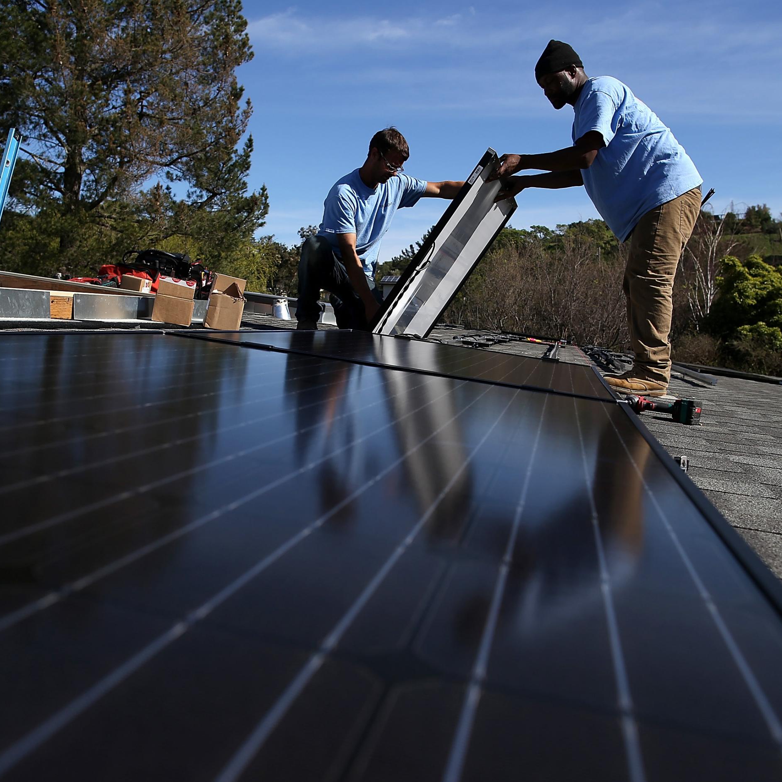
Edge to edge, the cordless drill spans seven centimetres.
